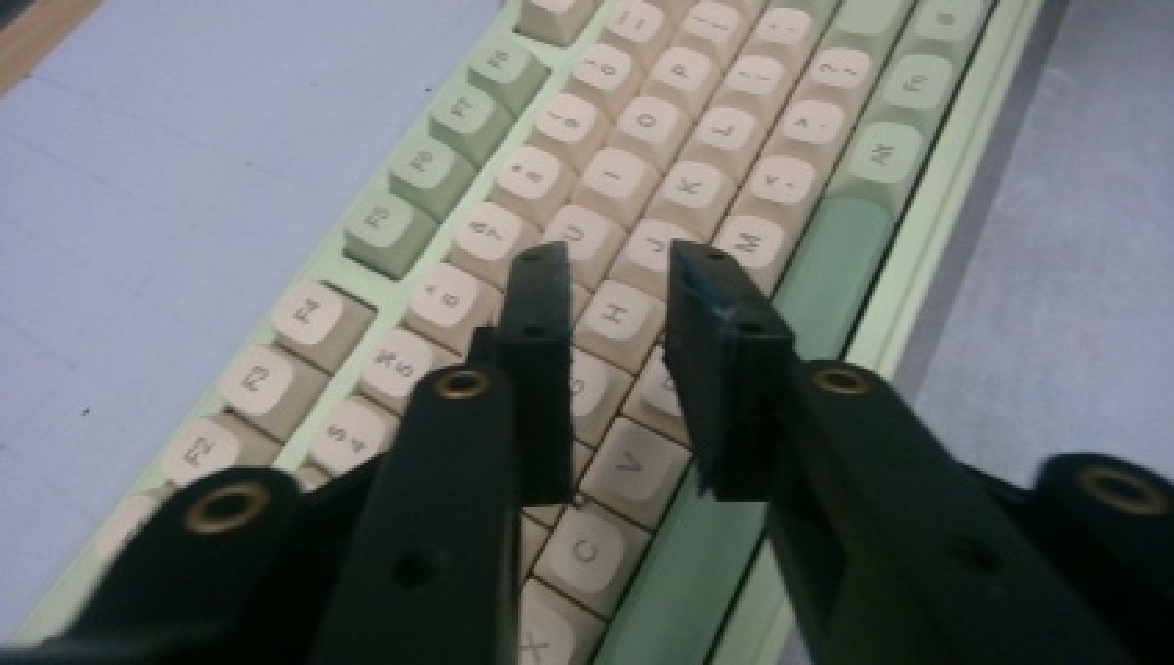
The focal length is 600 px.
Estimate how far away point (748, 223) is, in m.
0.14
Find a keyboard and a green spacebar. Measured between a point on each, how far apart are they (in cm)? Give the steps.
Keyboard: at (765, 128), depth ≈ 15.3 cm
Green spacebar: at (665, 624), depth ≈ 10.9 cm
Gap in the image plane ≈ 10.9 cm
Depth gap = 15.3 − 10.9 = 4.4 cm
Total distance = √(gap in the image plane² + depth gap²) = √(10.9² + 4.4²) = 11.8 cm
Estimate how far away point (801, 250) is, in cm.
13.7
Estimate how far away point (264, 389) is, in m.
0.13
